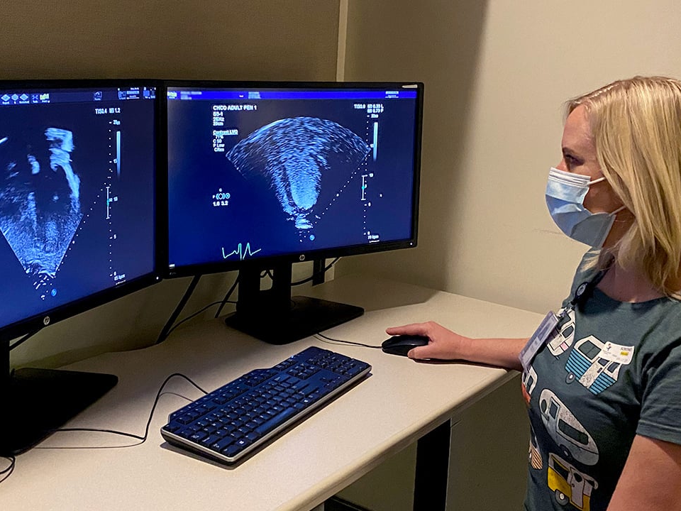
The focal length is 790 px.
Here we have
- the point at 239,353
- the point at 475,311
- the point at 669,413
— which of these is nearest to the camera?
the point at 669,413

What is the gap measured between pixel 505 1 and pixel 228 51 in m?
0.70

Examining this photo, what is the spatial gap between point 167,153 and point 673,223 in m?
0.90

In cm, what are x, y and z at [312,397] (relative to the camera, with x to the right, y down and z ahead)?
(-5, 24, 136)

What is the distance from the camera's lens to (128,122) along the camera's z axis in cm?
139

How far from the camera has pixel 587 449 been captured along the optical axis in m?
1.25

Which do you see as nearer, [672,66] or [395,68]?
[672,66]

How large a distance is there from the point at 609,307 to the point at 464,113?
91 cm

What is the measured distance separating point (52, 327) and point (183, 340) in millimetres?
287

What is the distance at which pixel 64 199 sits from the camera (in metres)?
1.26

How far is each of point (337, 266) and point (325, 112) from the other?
0.71 meters

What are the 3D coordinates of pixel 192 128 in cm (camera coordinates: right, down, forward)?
(-29, -25, 155)

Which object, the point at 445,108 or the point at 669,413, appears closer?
the point at 669,413

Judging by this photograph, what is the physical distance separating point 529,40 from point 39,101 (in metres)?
1.22

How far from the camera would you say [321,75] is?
2.17m

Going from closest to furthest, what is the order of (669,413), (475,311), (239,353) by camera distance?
(669,413) → (239,353) → (475,311)

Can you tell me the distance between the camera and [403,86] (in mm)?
1864

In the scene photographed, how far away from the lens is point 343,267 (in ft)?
7.78

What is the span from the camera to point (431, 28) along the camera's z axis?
2.09 metres

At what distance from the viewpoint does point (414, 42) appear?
213cm

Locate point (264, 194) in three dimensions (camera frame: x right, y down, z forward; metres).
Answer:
(-0.16, -0.13, 1.68)

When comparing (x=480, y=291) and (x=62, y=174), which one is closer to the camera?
(x=62, y=174)

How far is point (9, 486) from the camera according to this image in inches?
42.5
